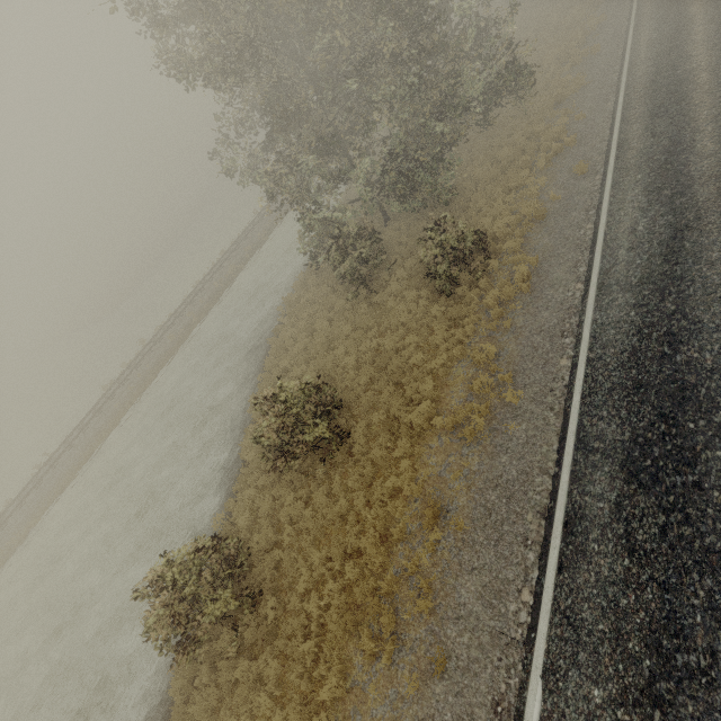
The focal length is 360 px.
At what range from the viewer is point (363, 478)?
11.0m

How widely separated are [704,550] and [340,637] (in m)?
7.86

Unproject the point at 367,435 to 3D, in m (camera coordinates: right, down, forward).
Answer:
(0.25, 2.58, 12.43)

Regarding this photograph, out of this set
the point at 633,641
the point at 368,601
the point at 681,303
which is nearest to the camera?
the point at 633,641

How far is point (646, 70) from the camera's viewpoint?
16.4 meters

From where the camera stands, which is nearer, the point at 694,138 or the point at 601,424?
the point at 601,424

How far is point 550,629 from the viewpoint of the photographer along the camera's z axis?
6742 millimetres

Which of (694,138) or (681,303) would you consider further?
(694,138)

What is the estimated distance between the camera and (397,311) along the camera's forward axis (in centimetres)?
1538

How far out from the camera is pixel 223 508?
14.3 meters

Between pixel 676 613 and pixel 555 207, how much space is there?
13382mm

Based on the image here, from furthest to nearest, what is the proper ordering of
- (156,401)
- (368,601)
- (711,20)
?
(156,401) → (711,20) → (368,601)

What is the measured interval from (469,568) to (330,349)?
35.8 feet

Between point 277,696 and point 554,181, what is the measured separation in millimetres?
19993

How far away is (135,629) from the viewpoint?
43.1 ft

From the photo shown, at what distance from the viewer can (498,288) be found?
43.3 feet

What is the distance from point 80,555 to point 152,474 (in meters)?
5.00

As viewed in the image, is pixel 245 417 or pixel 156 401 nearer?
pixel 245 417

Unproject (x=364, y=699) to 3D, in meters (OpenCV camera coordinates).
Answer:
(0.09, 7.31, 7.79)

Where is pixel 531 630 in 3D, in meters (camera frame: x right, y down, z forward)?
(3.29, 5.20, 6.95)

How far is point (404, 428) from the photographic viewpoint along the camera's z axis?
1126 centimetres

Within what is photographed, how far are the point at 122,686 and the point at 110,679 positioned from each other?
0.82 m
